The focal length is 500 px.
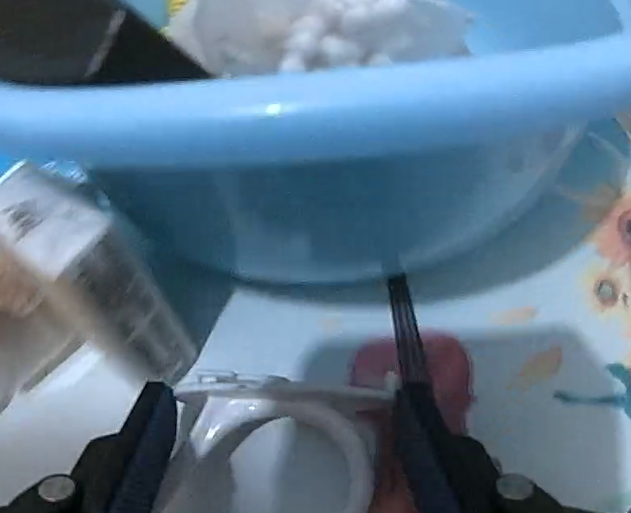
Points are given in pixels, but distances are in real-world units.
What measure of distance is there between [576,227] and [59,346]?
0.182 meters

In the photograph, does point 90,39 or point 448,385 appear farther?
point 448,385

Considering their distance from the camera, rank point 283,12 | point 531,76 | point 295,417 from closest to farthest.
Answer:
point 531,76 < point 283,12 < point 295,417

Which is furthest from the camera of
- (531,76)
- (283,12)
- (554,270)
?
(554,270)

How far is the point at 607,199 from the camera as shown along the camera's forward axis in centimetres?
16.8

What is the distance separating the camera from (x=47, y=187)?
10.6 centimetres

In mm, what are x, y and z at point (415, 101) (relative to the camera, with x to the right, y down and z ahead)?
(12, -19, 58)

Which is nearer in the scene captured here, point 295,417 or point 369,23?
point 369,23

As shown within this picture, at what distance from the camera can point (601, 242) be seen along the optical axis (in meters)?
0.156

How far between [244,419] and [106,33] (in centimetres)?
10.0

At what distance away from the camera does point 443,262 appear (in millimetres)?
157

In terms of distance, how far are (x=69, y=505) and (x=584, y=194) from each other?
0.190m

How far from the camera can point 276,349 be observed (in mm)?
144

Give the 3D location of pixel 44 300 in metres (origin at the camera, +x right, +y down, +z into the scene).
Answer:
(-0.080, 0.013, 0.131)

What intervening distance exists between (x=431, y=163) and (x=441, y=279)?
0.069 meters

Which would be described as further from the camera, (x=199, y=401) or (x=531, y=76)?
(x=199, y=401)

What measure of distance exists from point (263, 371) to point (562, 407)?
0.086m

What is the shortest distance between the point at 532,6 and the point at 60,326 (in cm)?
22.2

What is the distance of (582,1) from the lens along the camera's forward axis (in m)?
0.153

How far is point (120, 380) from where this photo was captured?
14.1 cm

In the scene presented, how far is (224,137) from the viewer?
0.060 m

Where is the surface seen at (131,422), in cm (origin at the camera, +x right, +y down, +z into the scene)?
(-3.8, 3.5, 9.4)

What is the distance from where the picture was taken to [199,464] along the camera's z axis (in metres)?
0.122
